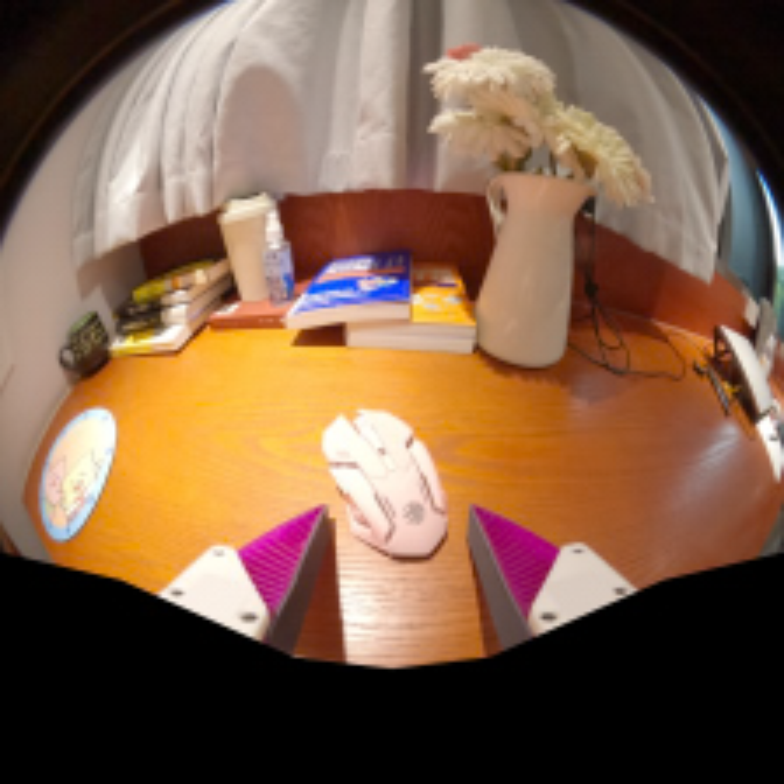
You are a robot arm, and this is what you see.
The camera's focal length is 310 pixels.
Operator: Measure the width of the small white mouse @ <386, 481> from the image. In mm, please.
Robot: 60 mm
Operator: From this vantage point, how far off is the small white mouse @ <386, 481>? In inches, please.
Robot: 7.1 in
